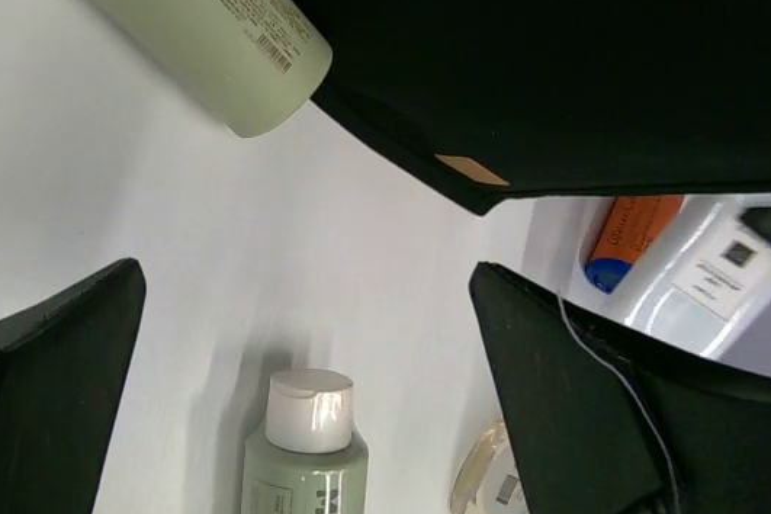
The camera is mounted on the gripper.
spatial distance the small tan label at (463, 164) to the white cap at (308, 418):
191 mm
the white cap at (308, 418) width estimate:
46 mm
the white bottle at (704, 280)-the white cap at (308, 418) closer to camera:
the white cap
